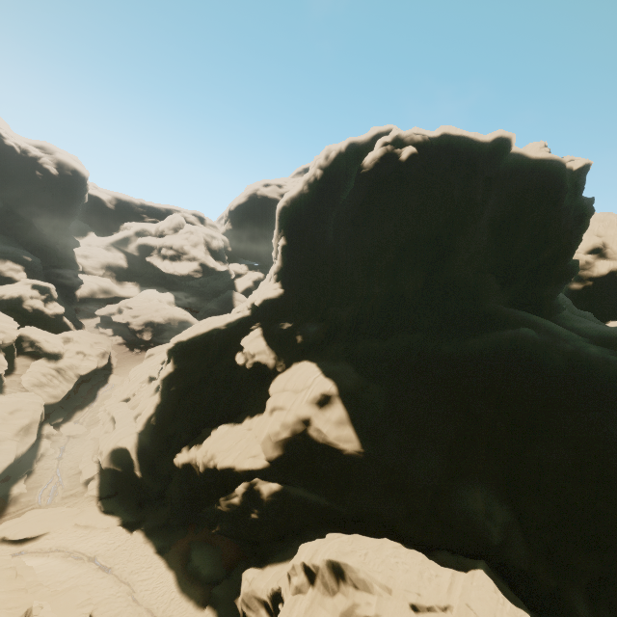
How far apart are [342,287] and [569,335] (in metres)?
22.5

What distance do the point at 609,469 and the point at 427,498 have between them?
12.0 m

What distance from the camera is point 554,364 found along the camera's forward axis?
26.2 m

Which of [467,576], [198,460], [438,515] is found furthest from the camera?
[198,460]

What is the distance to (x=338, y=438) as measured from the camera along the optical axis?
2430 centimetres

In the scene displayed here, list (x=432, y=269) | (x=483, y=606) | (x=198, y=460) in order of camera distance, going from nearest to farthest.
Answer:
(x=483, y=606), (x=198, y=460), (x=432, y=269)

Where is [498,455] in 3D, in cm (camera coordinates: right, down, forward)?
(1564, 1208, 2534)

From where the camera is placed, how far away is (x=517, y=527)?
21.6 meters

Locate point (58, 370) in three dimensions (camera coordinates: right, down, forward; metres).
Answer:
(-34.26, 8.52, 42.25)

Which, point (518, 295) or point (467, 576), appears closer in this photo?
point (467, 576)

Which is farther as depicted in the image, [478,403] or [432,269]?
[432,269]

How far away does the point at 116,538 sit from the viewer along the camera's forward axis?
2797 cm

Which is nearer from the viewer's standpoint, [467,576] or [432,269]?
[467,576]

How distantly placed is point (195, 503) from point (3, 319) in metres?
36.4

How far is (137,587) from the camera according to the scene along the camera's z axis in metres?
24.2

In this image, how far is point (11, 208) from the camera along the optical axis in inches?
2327

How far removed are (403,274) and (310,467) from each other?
68.2 feet

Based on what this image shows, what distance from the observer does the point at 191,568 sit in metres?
26.0

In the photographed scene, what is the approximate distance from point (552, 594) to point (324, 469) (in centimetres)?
1631

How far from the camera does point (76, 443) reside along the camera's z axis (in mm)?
37406

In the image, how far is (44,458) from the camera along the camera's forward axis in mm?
33844

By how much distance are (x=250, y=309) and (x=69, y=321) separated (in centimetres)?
3894

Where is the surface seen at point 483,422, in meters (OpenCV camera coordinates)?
(15.16, 9.90, 26.73)
